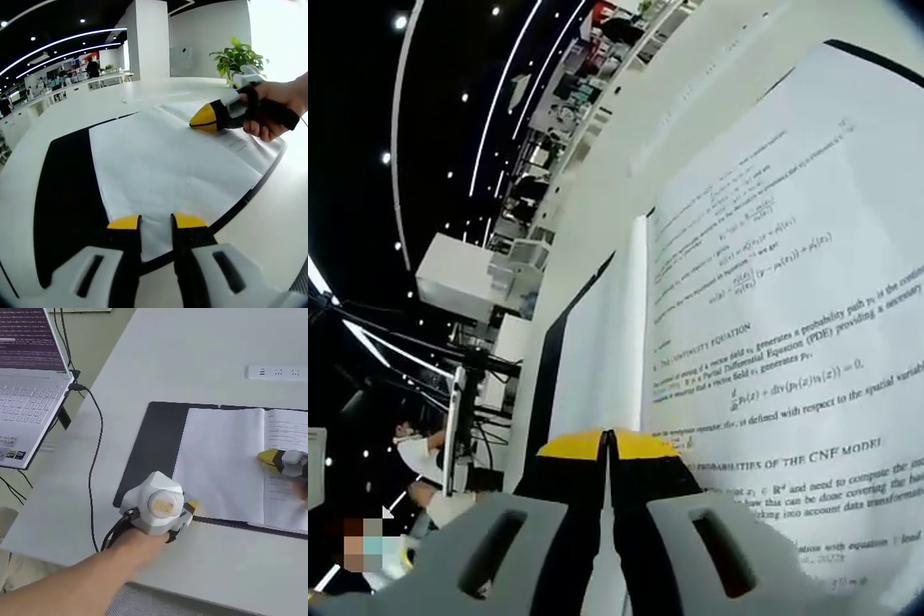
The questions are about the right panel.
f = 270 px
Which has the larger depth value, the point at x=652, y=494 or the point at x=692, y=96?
the point at x=692, y=96
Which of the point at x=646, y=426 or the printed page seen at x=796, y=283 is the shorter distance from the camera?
the printed page seen at x=796, y=283
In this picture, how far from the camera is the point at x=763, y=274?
8.5 cm
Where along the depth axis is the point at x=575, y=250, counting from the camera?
43.3 cm
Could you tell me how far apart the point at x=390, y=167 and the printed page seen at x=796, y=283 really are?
356.4 cm
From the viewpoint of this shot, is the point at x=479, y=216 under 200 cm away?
no
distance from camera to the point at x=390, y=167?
194.0 cm
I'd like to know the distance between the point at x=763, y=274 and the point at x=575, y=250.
37.6 cm
